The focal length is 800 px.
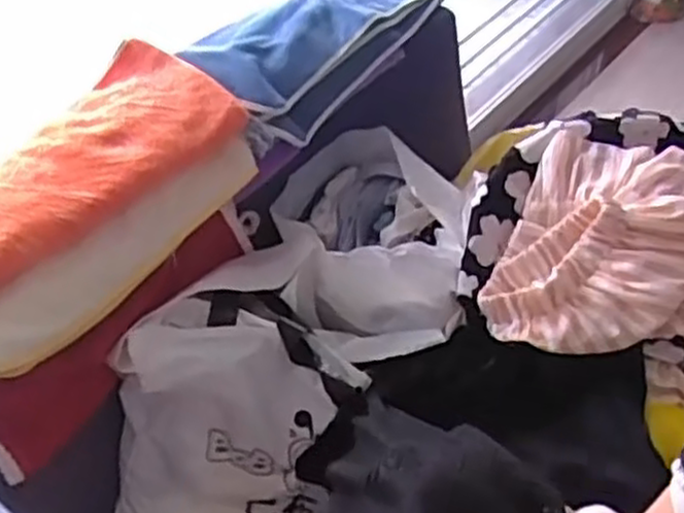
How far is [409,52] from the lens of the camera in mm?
937

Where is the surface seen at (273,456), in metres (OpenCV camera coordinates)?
(-0.067, 0.198, 0.795)

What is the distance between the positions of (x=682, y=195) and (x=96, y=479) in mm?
649

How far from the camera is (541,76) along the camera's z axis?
2.013 m

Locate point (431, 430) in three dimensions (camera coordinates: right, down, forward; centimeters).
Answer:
(6.2, 12.1, 55.6)

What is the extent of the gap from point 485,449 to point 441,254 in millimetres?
335

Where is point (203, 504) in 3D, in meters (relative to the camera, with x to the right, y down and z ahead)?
(-0.141, 0.252, 0.823)

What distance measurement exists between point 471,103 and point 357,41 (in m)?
1.120

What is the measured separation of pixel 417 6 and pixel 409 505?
2.113 feet

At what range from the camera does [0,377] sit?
2.246 feet

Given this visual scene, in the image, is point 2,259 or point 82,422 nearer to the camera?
point 2,259

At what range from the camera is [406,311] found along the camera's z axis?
0.821m

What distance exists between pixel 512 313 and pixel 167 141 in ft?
1.210

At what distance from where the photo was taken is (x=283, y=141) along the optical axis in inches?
33.31

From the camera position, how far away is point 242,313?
809mm

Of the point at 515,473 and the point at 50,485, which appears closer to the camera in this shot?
the point at 515,473

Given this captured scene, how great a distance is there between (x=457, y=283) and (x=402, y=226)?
109mm

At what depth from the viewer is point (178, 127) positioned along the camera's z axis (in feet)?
2.578

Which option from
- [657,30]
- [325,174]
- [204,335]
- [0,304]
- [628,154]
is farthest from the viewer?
[657,30]

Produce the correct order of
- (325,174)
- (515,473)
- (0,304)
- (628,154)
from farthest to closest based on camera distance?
(325,174), (628,154), (0,304), (515,473)

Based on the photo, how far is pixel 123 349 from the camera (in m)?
0.758

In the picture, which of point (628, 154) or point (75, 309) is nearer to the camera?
point (75, 309)

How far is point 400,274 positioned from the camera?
2.622ft
